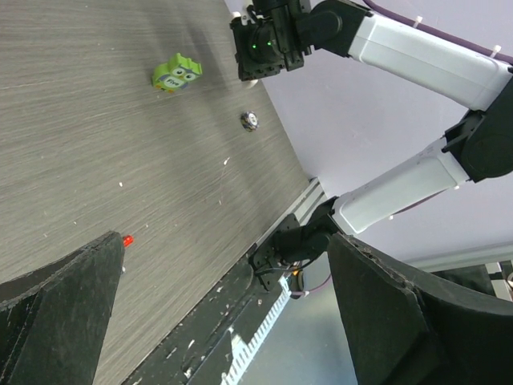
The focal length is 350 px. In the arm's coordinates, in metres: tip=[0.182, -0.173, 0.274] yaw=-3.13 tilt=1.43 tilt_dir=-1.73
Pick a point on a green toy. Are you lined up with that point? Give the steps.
Green toy: pixel (179, 71)
Where the gripper would land if lowered straight down: (6, 305)
Error right in the picture ≈ 0.121 m
Error up in the picture ≈ 0.343 m
Picture right, in the arm's axes = (cos(yaw), sin(yaw)) = (cos(-3.13), sin(-3.13)) = (-1.000, -0.012)
Picture up, in the arm's axes = (-sin(yaw), cos(yaw)) = (0.012, -1.000)
Move = error right * picture right + error up * picture up = 0.121 * (-1.000, -0.012) + 0.343 * (0.012, -1.000) = (-0.117, -0.344) m
New position = tip + move = (0.182, -0.173) + (-0.117, -0.344) = (0.065, -0.517) m
Distance to move = sqrt((-0.117)^2 + (-0.344)^2) = 0.363 m
Lined up (within 0.02 m)? 0.363 >= 0.02, so no
